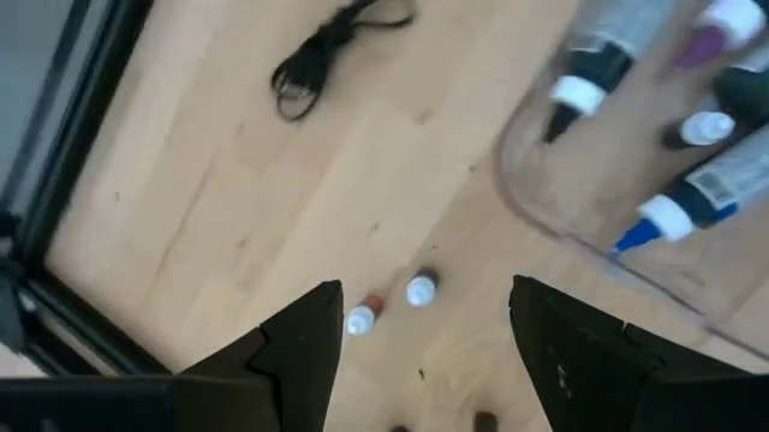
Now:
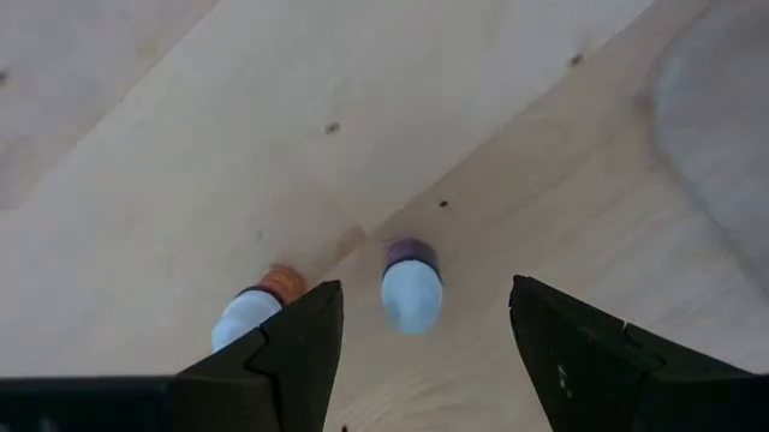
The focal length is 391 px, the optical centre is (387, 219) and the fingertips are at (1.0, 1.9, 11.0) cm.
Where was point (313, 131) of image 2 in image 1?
[367, 230]
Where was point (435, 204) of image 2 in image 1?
[431, 248]
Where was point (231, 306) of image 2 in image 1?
[353, 311]
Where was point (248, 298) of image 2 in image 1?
[358, 310]
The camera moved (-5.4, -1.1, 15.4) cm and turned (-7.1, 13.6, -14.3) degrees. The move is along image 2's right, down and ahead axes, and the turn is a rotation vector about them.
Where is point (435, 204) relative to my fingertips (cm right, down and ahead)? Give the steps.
Same point in image 1: (431, 248)
Lens distortion: small
Corrected for the turn = (431, 248) rotated by (7.1, -13.6, 14.3) degrees = (336, 198)
Shift in x = 336 − 435 = -99 px
Pixels from centre = 336 − 387 = -51 px
Depth = (focal length × move right − pixels from centre × move ahead) / shift = (391 × (-5.4) − (-51) × 15.4) / (-99) = (-2111.4 − (-785.4)) / (-99) = -1326 / (-99) = 13.4 cm
Right of the camera = (x − centre x) × depth / focal length = (435 − 387) × 13.4 / 391 = 1.6 cm
Down from the camera = (y − centre y) × depth / focal length = (204 − 219) × 13.4 / 391 = -0.5 cm
From the fingertips = (right, down, depth) − fingertips = (1.6, -0.5, 13.4) − (1.0, 1.9, 11.0) = (0.6, -2.4, 2.4) cm
Between the fingers? no
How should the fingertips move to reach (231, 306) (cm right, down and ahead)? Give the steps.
Same point in image 1: (353, 311)
Lens distortion: small
Corrected for the turn = (353, 311) rotated by (7.1, -13.6, 14.3) degrees = (241, 242)
Shift in y = 242 − 306 = -64 px
Pixels from centre = 242 − 219 = 23 px
Depth = (focal length × move down − pixels from centre × move ahead) / shift = (391 × (-1.1) − 23 × 15.4) / (-64) = (-430.1 − 354.2) / (-64) = -784.3 / (-64) = 12.3 cm
Right of the camera = (x − centre x) × depth / focal length = (231 − 387) × 12.3 / 391 = -4.9 cm
Down from the camera = (y − centre y) × depth / focal length = (306 − 219) × 12.3 / 391 = 2.7 cm
From the fingertips = (right, down, depth) − fingertips = (-4.9, 2.7, 12.3) − (1.0, 1.9, 11.0) = (-5.9, 0.8, 1.3) cm
Between the fingers? no
